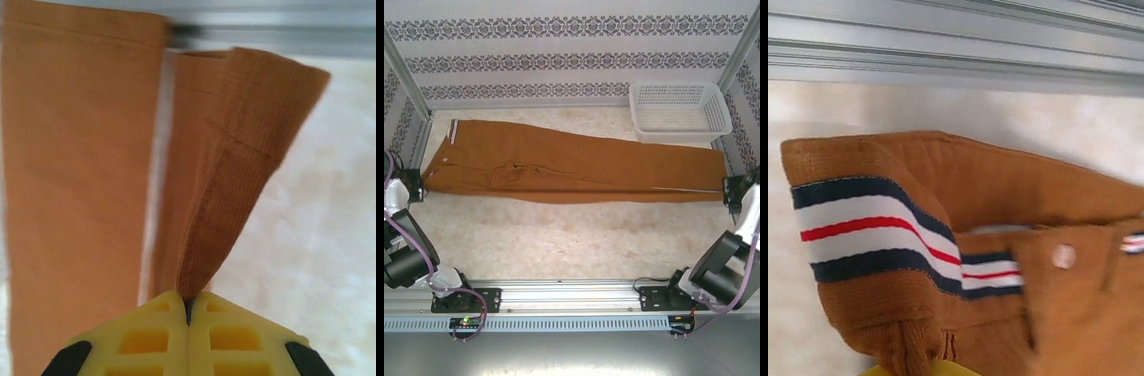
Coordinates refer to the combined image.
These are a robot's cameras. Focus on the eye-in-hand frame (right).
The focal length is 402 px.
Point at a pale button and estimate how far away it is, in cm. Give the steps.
Position in the image: (1064, 256)
Edge pixels: (1060, 268), (1067, 245)
Apparent size = sqrt((1067 - 1060)^2 + (268 - 245)^2) = 24 px
Real size: about 1.6 cm
Distance = focal length * real size / apparent size = 402 * 1.6 / 24 = 26.8 cm
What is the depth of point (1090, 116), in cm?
25.7
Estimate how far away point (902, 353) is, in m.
0.08
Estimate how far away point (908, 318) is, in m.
0.08
